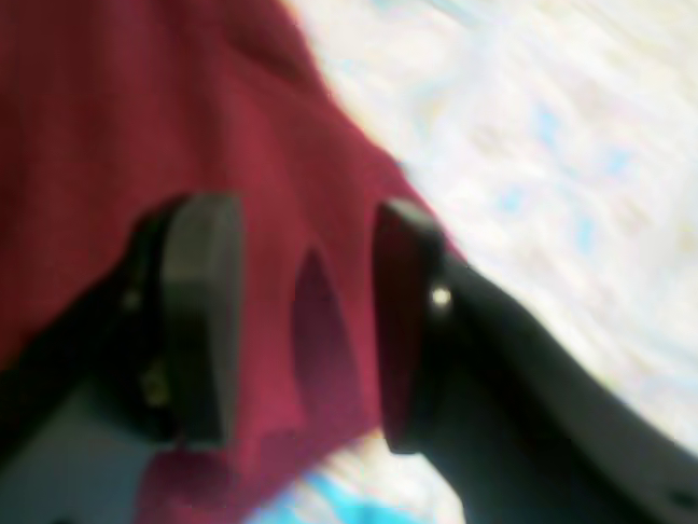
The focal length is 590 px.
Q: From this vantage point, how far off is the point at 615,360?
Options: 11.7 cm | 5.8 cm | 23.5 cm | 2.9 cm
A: 23.5 cm
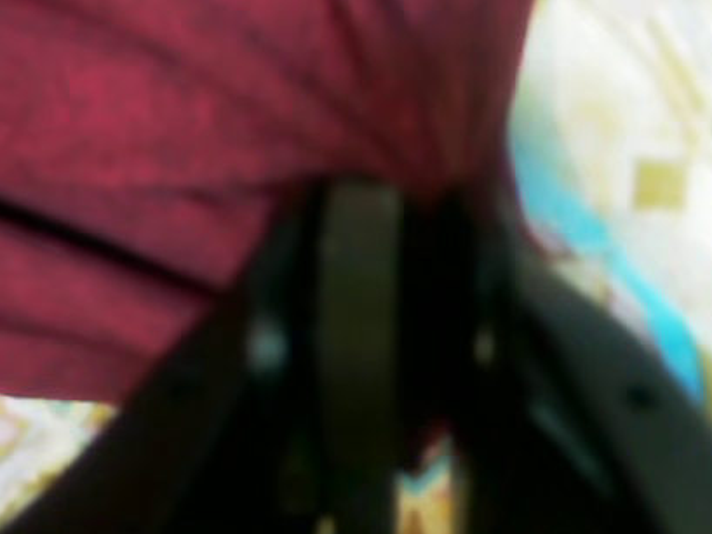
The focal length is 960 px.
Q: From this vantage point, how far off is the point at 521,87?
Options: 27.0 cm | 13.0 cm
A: 13.0 cm
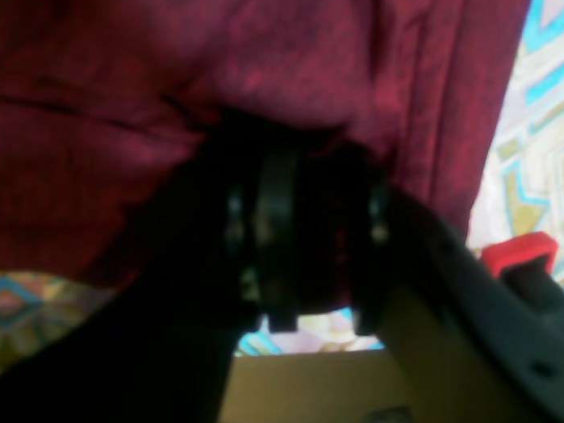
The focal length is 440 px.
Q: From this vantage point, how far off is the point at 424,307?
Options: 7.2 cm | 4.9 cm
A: 7.2 cm
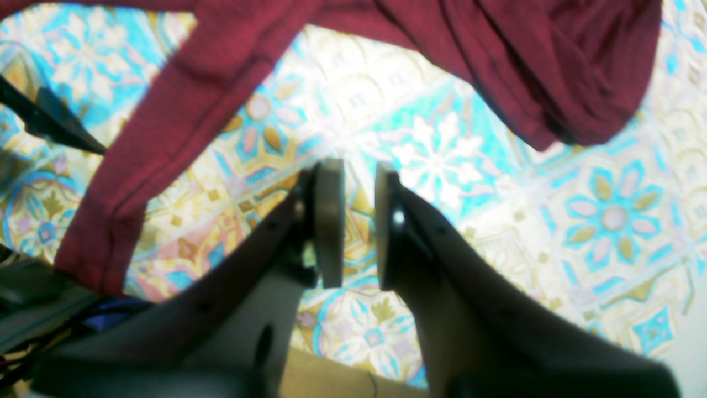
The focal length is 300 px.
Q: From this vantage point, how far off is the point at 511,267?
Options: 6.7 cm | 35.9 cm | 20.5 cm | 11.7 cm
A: 20.5 cm
